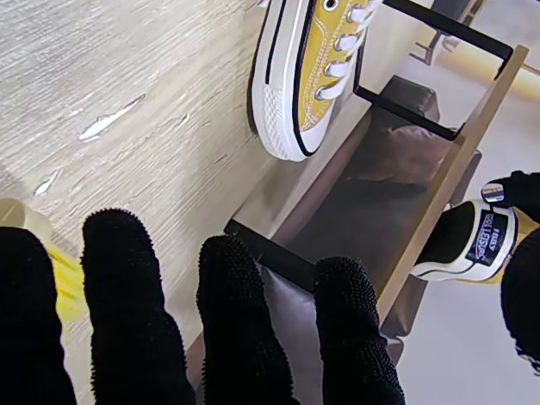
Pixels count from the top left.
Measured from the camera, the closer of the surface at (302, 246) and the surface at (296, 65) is the surface at (296, 65).
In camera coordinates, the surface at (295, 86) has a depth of 31.6 centimetres.
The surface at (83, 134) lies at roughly 19.9 centimetres from the camera.
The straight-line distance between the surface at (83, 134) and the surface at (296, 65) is 15.4 centimetres.
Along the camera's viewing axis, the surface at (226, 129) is 34.2 centimetres out.
